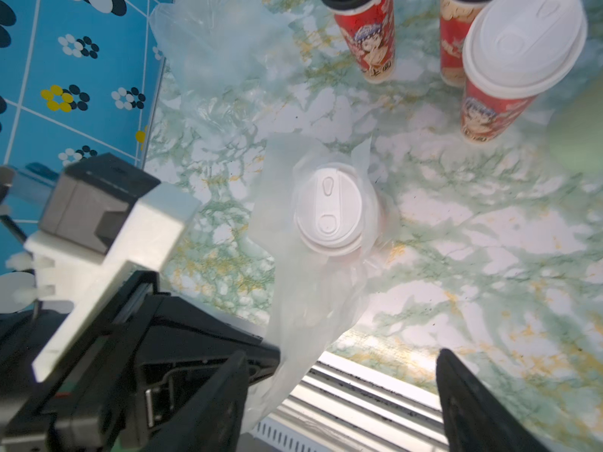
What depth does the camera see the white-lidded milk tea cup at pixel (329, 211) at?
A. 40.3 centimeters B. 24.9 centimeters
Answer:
B
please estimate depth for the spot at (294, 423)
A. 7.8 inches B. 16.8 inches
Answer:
B
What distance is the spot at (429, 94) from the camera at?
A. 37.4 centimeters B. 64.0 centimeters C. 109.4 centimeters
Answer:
A
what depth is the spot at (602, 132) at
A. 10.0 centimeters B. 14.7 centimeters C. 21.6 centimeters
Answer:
C
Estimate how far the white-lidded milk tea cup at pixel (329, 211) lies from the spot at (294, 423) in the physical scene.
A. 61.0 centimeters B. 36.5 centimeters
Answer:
B
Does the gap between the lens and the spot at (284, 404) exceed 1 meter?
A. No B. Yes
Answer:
A
